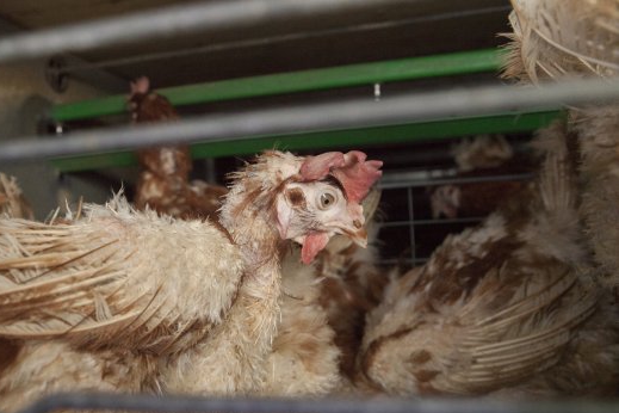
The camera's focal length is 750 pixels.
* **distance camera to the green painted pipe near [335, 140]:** 0.859 m.
